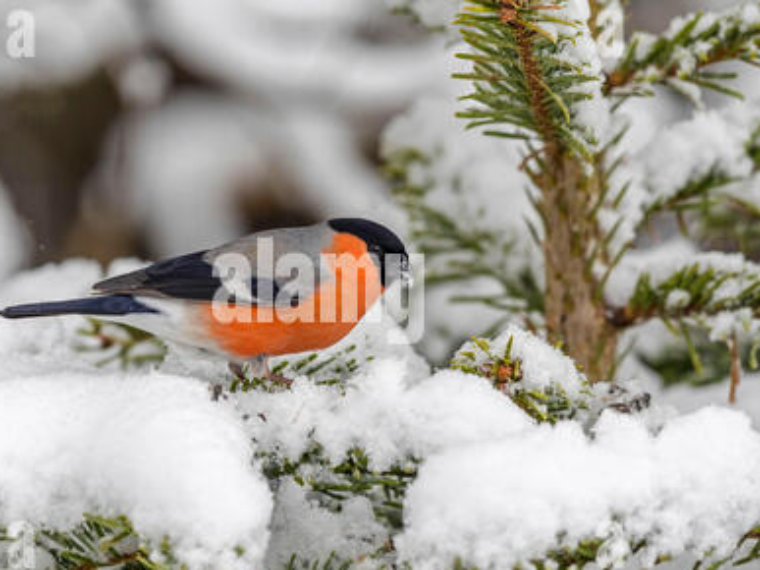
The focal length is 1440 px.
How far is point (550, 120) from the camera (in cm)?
50.9
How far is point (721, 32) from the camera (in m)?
0.533
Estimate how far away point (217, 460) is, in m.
0.415
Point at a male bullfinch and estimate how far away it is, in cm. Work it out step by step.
Position in the image: (252, 293)
Edge pixels: (0, 313), (405, 270)
Apparent size = sqrt((405 - 0)**2 + (313 - 270)**2) = 407 px
True size ~ 15.5 cm
Depth = focal length * true size / apparent size = 1440 * 15.5 / 407 = 54.8 cm
